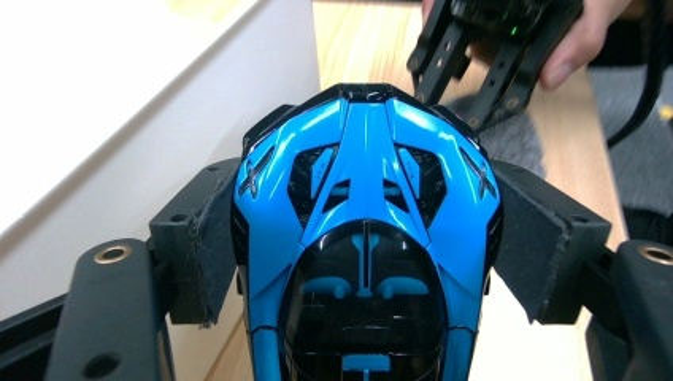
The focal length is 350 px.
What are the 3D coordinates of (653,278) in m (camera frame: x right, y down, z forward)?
(0.053, 0.015, 0.057)

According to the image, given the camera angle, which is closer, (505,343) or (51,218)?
(51,218)

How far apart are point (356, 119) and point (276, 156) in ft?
0.066

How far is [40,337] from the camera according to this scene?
2.43 inches

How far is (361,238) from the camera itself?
7.5cm

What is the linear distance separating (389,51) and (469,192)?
31.8cm

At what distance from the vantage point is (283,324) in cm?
7.9

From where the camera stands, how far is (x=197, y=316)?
76 millimetres

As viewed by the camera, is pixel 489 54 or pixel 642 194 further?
pixel 642 194

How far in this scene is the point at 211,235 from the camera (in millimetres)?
78

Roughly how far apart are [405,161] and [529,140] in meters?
0.237

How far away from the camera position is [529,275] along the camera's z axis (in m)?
0.077

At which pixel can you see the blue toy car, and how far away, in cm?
(365, 230), 7.5 cm

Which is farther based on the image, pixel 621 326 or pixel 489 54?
pixel 489 54

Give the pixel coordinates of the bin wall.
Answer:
(157,119)

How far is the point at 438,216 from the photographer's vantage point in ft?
0.252

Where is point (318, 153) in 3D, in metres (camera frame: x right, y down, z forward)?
(-0.004, -0.009, 0.079)

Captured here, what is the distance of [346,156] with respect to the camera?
3.07 inches
